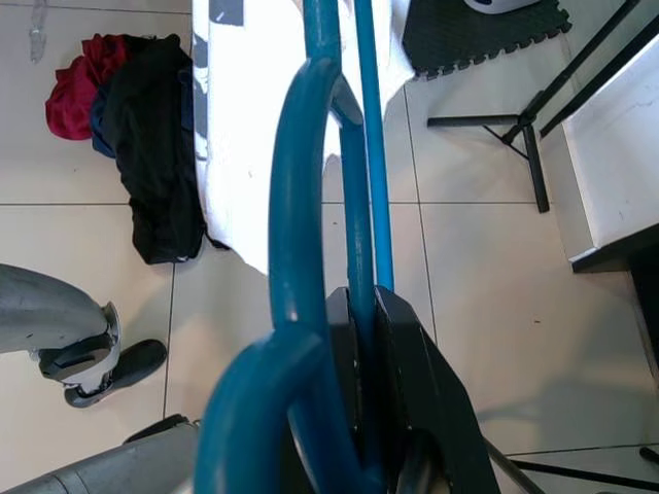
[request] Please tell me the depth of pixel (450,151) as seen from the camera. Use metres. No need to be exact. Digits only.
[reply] 1.05
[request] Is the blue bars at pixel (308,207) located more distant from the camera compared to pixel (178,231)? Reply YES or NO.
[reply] NO
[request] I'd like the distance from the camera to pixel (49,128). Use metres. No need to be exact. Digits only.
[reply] 0.94
